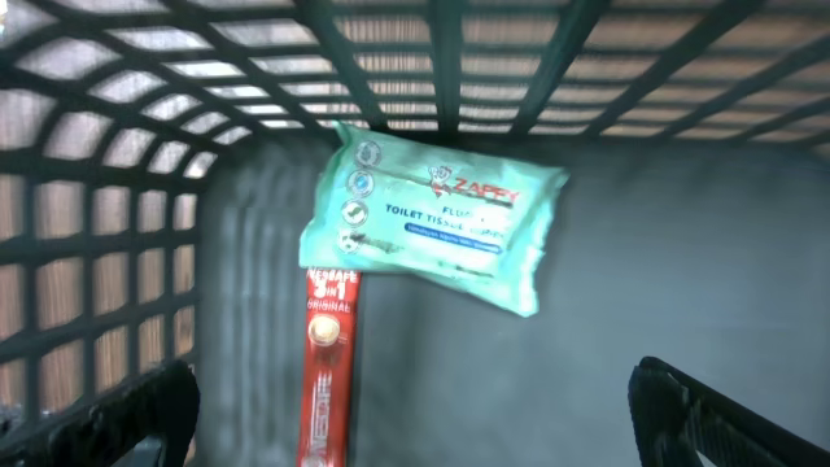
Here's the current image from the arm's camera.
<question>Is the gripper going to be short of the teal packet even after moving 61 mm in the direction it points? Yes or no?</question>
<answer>yes</answer>
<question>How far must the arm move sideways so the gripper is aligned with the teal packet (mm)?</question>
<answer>right 8 mm</answer>
